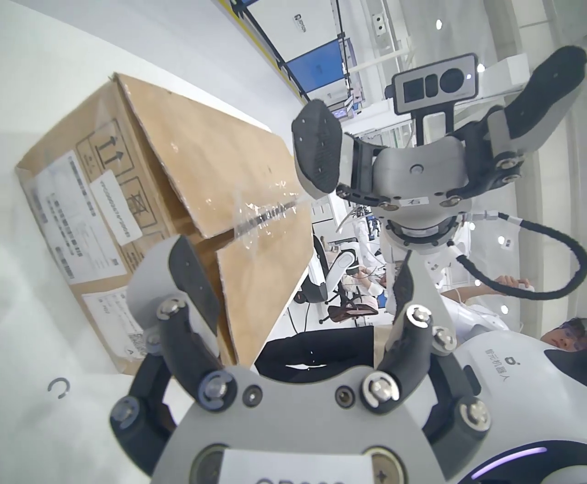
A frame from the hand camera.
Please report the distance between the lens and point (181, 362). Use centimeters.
6.5 cm

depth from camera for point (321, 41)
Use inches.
120.3 in

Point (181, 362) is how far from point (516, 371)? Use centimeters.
55.5 cm

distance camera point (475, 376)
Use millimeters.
406 mm

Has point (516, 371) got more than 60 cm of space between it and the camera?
No

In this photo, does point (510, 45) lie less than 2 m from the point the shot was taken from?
No

